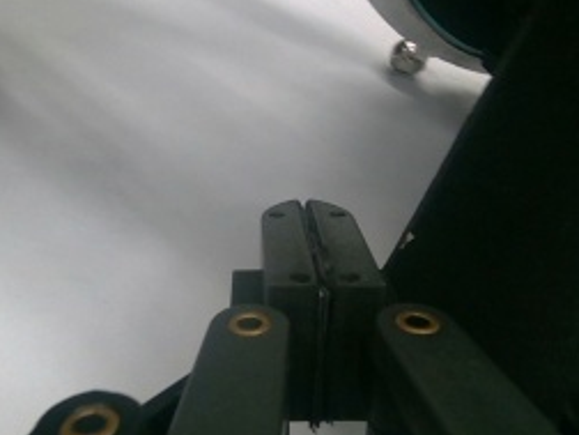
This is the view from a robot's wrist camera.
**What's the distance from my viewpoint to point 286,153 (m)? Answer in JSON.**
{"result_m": 0.146}

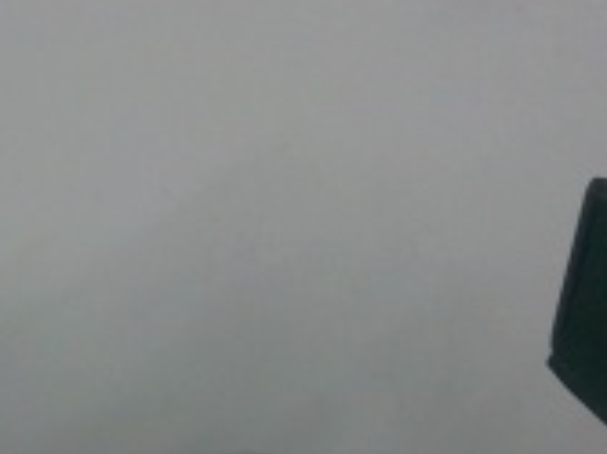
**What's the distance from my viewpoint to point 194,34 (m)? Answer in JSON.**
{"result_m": 0.198}

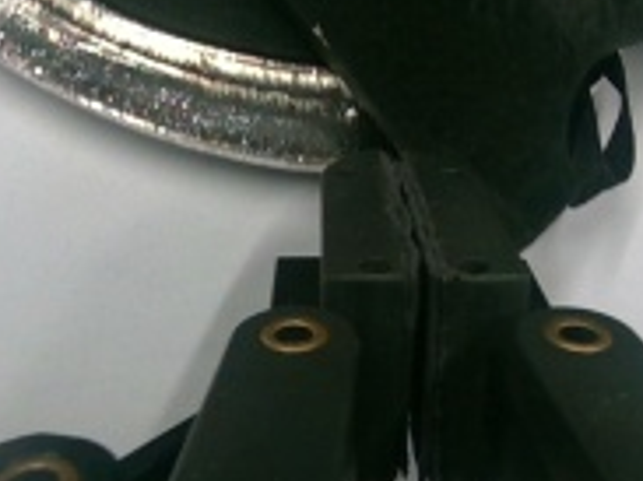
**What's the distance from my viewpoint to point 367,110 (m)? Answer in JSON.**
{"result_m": 0.104}

